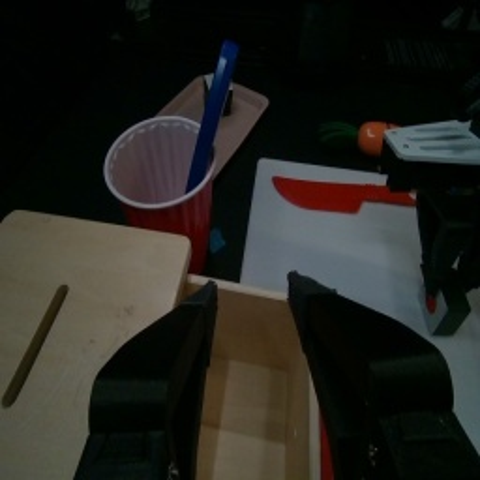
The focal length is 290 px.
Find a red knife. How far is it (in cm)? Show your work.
Location: (340, 192)
Edge pixels: (341, 213), (343, 185)
Apparent size = sqrt((343 - 341)^2 + (213 - 185)^2) = 28 px
Actual size ≈ 3.5 cm
Depth = focal length * actual size / apparent size = 290 * 3.5 / 28 = 36.2 cm
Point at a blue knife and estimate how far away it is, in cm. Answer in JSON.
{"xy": [218, 113], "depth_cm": 22.0}
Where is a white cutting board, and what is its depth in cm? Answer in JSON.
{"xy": [357, 254], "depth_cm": 31.6}
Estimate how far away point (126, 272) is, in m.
0.181
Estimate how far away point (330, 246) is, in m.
0.321
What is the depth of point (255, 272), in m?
0.305
